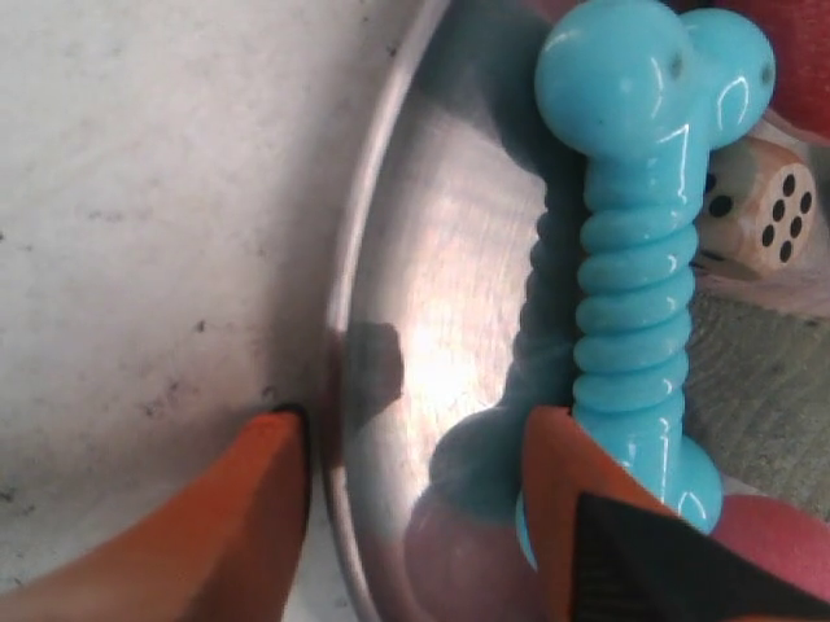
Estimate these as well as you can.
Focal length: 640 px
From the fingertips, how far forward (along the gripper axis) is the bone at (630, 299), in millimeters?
27 mm or so.
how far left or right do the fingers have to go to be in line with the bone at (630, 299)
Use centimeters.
4.5 cm to the right, approximately.
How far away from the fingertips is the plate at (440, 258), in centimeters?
3.9 cm, roughly.
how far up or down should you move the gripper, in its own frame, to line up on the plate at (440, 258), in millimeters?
The gripper should go 30 mm up.
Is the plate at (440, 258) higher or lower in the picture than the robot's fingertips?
In the picture, the plate at (440, 258) appears higher than the robot's fingertips.
